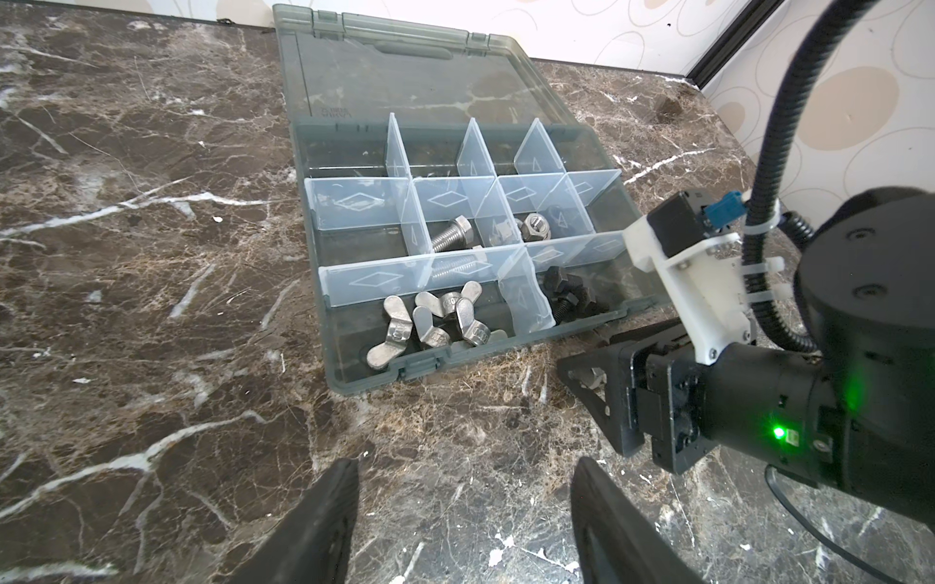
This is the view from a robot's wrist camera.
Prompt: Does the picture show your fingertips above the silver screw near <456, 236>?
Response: No.

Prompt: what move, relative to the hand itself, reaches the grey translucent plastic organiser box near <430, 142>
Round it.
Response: Roughly 1 inch to the left, 3 inches up and 10 inches forward.

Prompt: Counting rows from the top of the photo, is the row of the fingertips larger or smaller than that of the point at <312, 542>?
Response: The row number is smaller for the fingertips.

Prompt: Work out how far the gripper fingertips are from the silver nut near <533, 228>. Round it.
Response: Around 10 inches, I'd say.

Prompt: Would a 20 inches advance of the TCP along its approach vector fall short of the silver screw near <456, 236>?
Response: no

